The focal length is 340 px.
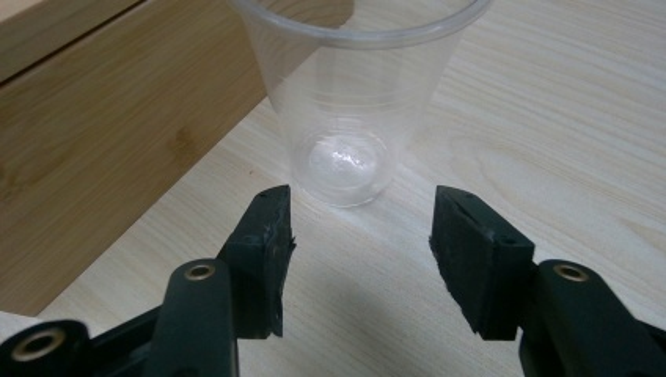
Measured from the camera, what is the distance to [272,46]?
0.262 ft

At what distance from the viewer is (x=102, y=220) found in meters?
0.132

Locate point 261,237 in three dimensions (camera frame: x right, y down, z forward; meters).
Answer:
(-0.015, 0.010, 0.072)

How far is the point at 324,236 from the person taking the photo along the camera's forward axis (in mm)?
146

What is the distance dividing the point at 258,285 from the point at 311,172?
7.0 centimetres

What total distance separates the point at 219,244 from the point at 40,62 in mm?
84

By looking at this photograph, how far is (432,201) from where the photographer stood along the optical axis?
15.6 cm

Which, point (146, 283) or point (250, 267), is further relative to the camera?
point (146, 283)

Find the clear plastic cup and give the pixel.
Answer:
[354,101]

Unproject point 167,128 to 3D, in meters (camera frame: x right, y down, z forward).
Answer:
(-0.067, -0.024, 0.138)

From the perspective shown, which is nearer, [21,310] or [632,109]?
[21,310]

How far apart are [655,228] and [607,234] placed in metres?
0.023

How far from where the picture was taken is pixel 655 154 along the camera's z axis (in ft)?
0.563

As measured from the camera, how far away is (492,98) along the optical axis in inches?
7.46

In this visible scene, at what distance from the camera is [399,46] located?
0.223ft

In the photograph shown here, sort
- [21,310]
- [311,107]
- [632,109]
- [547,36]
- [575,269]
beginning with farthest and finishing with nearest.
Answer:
[547,36]
[632,109]
[21,310]
[311,107]
[575,269]

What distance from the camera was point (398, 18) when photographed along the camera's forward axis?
0.225m

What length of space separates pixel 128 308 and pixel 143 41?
3.83 inches
